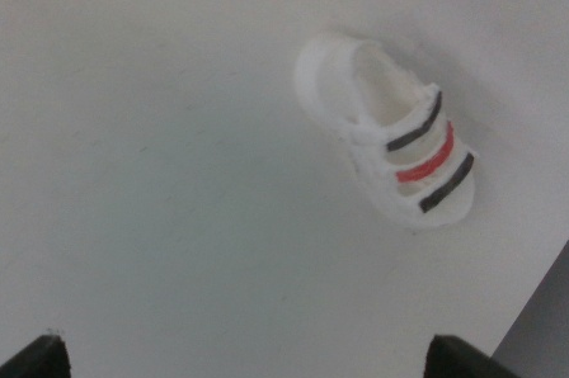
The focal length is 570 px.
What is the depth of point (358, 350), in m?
0.34
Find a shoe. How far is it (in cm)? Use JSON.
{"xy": [394, 127], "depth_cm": 27.5}
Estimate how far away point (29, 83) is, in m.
0.29
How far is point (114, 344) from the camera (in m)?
0.31
